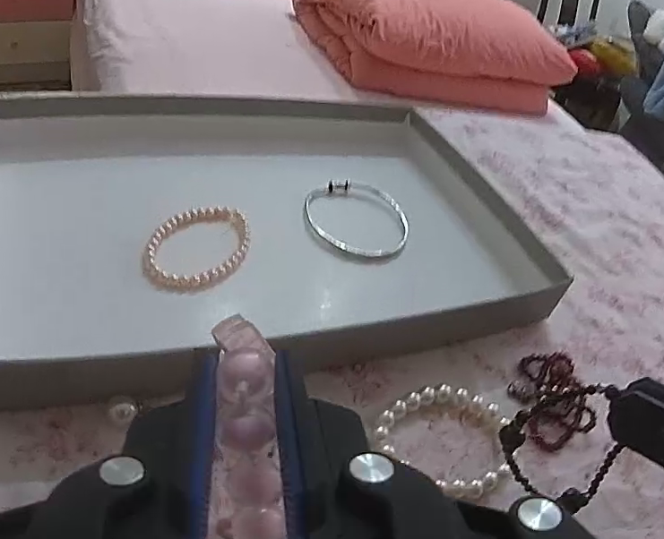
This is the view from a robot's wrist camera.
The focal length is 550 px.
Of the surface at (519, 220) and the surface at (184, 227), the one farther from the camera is the surface at (519, 220).
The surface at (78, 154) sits 0.32 m from the camera.
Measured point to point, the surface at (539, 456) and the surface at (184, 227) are 0.23 m apart.
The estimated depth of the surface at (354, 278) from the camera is 0.31 m.
